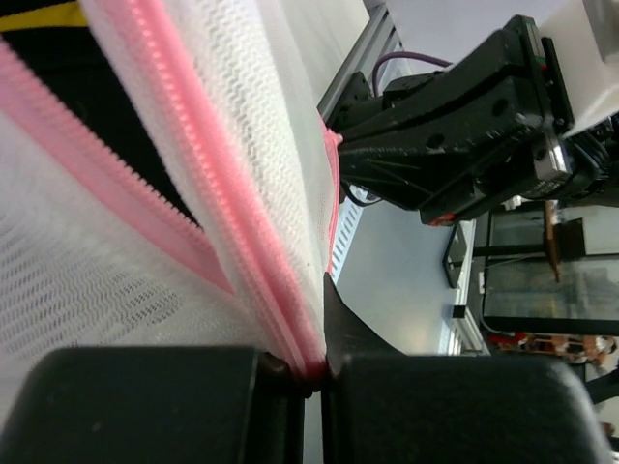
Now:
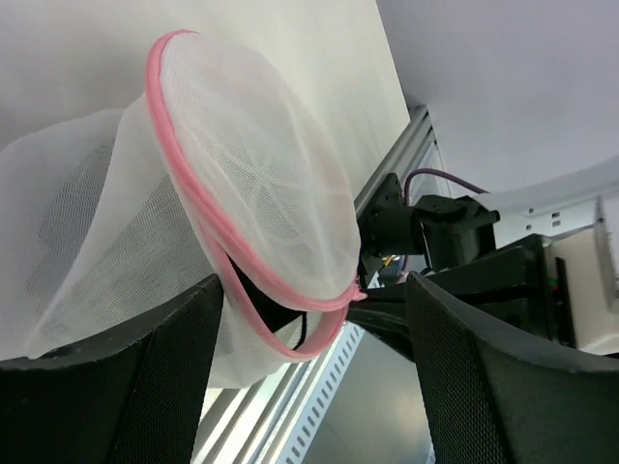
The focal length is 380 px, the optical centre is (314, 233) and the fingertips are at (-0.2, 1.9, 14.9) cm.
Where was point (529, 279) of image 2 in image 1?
[513, 58]
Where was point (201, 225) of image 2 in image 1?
out of view
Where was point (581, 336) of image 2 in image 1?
[577, 110]
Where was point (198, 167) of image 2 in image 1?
out of view
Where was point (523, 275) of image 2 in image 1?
[506, 54]
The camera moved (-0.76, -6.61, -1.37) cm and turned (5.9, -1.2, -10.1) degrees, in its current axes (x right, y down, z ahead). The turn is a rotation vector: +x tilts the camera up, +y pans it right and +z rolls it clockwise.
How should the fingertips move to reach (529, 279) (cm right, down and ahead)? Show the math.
In image 1: (513, 58)
Lens distortion: small
Without the rotation = (513, 58) rotated by (-5.9, 1.2, 10.1) degrees = (539, 138)
Disparity in y = 138 - 279 = -141 px
Pixels from centre = 138 - 233 = -95 px
Depth = (focal length · move down - pixels from centre · move ahead) / disparity = (380 · (-6.61) - (-95) · (-1.37)) / (-141) = (-2511.8 - 130.15) / (-141) = -2641.95 / (-141) = 18.7 cm
Right of the camera = (x - centre x) · depth / focal length = (529 - 314) · 18.7 / 380 = 10.6 cm
Down from the camera = (y - centre y) · depth / focal length = (279 - 233) · 18.7 / 380 = 2.3 cm
From the fingertips = (right, down, depth) - fingertips = (10.6, 2.3, 18.7) - (-0.2, 1.9, 14.9) = (10.8, 0.4, 3.8) cm
If I closed now, would that point be between the fingertips? no
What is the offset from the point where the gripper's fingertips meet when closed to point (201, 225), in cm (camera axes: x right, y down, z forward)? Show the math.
In image 1: out of view, so can't triangulate
Depth by eye ≈ 13.0 cm
Right of the camera = (x - centre x) · depth / focal length = (201 - 314) · 13.0 / 380 = -3.9 cm
Down from the camera = (y - centre y) · depth / focal length = (225 - 233) · 13.0 / 380 = -0.3 cm
From the fingertips = (right, down, depth) - fingertips = (-3.9, -0.3, 13.0) - (-0.2, 1.9, 14.9) = (-3.7, -2.2, -1.9) cm
If I closed now, would that point be between the fingertips? no
